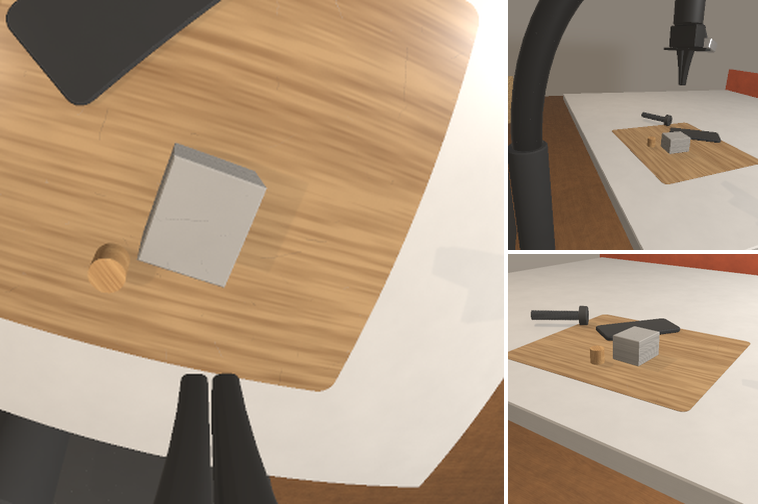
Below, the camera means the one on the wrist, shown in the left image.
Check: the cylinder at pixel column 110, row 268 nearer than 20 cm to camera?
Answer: no
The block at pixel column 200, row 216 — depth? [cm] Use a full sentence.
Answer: The range from the camera to the block at pixel column 200, row 216 is 22.2 cm.
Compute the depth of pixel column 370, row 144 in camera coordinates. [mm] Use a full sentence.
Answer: From where the picture was taken, pixel column 370, row 144 is about 262 mm away.
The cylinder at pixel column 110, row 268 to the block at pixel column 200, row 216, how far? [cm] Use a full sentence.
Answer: The real-world distance between the cylinder at pixel column 110, row 268 and the block at pixel column 200, row 216 is approximately 6.4 cm.
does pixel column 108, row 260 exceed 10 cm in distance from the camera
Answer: yes
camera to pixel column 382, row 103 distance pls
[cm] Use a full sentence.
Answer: The depth of pixel column 382, row 103 is 25.3 cm.
